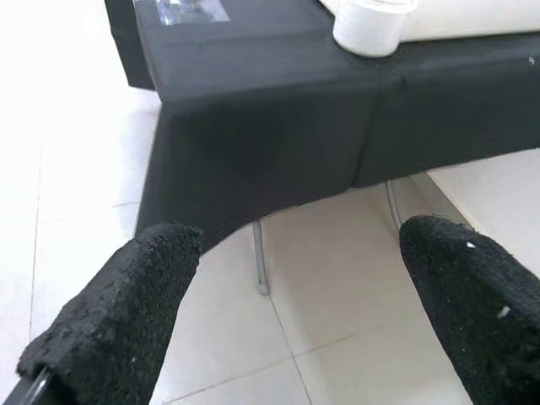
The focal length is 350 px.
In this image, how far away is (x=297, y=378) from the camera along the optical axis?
2.815 feet

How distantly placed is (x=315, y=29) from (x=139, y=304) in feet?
1.287

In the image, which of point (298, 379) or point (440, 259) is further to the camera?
point (298, 379)

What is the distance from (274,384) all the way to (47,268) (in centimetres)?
70.5

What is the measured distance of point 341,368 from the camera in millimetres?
890

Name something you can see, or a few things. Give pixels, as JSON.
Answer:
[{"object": "black-draped bench", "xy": [278, 126]}]

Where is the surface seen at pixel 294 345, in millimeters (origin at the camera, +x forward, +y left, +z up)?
(912, -59, -374)

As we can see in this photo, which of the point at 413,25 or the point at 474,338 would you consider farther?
the point at 413,25

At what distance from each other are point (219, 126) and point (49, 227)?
40.54 inches

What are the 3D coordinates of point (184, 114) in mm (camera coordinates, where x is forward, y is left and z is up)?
(271, 70, 72)

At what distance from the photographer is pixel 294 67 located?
0.323 m

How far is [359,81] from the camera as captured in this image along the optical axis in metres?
0.311

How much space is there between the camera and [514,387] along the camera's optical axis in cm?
6.0

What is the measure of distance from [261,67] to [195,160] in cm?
11.5

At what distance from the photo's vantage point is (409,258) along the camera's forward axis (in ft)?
0.317

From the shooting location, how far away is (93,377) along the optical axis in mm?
55

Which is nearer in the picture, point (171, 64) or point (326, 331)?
point (171, 64)

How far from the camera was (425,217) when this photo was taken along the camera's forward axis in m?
0.095
